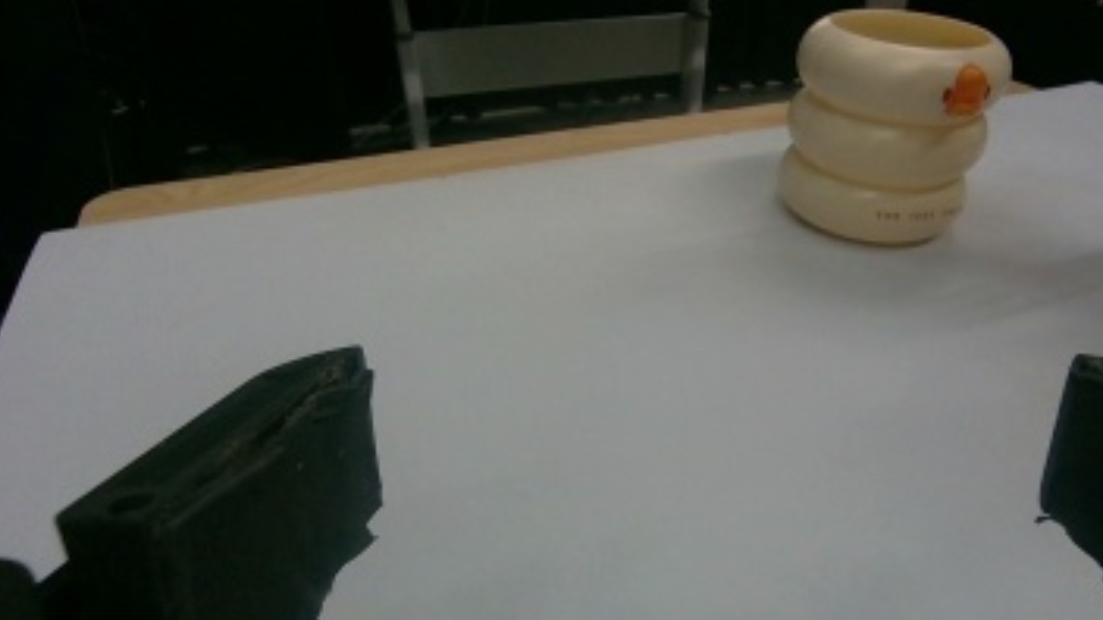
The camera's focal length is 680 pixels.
The holder is how far from the camera in millimetres? About 324mm from the camera.
Not the length, the width: how wide is the holder in millimetres? Looks like 99mm.
